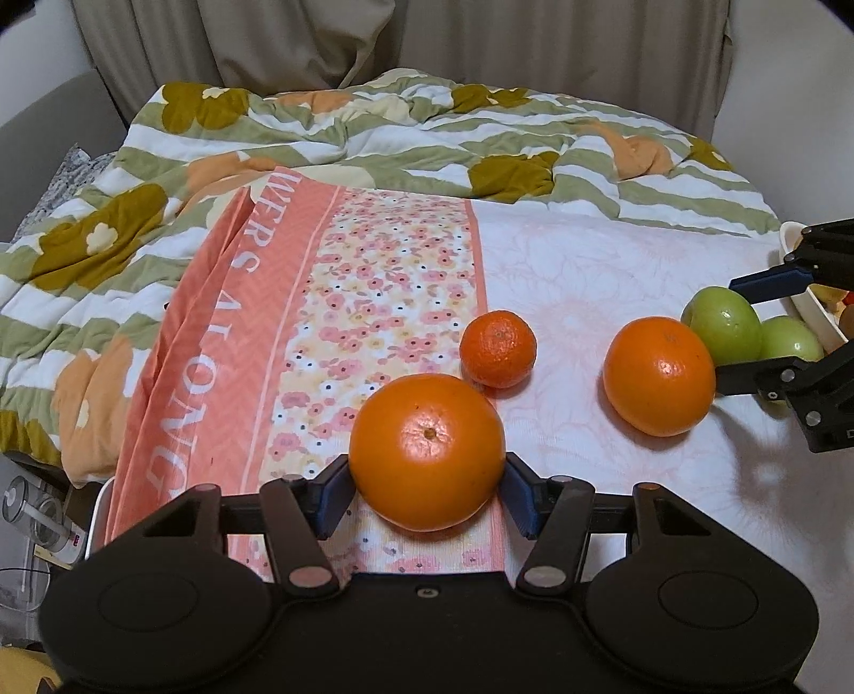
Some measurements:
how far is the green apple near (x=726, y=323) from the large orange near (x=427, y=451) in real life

around 16.6 cm

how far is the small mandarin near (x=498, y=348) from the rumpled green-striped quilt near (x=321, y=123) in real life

around 81.4 cm

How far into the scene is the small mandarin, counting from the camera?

around 17.4 cm

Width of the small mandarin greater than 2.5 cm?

yes

